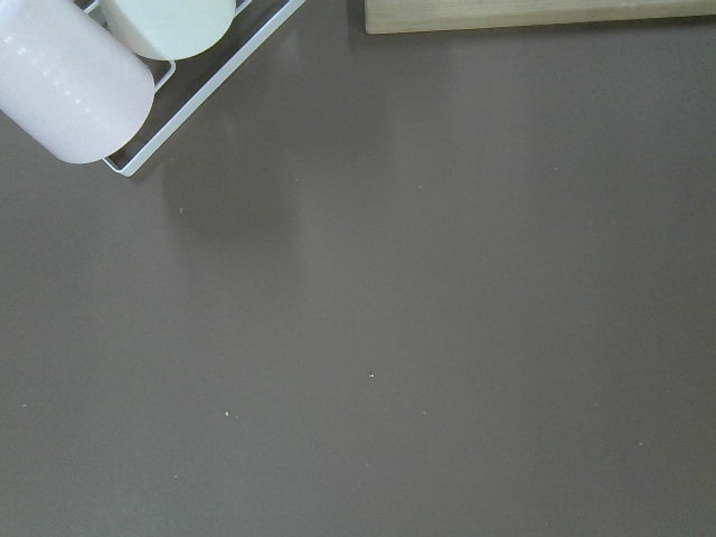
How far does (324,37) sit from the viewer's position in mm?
386

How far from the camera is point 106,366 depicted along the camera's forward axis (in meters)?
0.384

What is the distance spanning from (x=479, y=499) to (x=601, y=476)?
0.088m

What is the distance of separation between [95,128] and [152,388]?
0.198 m

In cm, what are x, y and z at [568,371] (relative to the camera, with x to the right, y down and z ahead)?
(15.0, 7.2, 37.1)

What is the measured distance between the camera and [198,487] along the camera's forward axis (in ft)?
1.242

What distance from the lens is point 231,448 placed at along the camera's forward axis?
379mm

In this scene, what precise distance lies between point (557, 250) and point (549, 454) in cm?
14.6

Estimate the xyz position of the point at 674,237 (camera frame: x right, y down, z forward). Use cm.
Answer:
(22.6, -2.4, 37.2)

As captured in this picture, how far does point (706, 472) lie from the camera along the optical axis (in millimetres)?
366

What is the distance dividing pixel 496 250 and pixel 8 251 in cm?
36.2

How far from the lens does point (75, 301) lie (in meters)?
0.386

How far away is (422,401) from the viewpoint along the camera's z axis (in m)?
0.375

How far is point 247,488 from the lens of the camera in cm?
37.7

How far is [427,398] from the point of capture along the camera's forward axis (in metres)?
0.374

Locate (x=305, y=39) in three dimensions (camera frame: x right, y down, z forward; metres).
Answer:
(-0.039, -0.172, 0.386)

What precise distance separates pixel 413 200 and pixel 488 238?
0.061 metres

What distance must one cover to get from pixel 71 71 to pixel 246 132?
14.8 centimetres
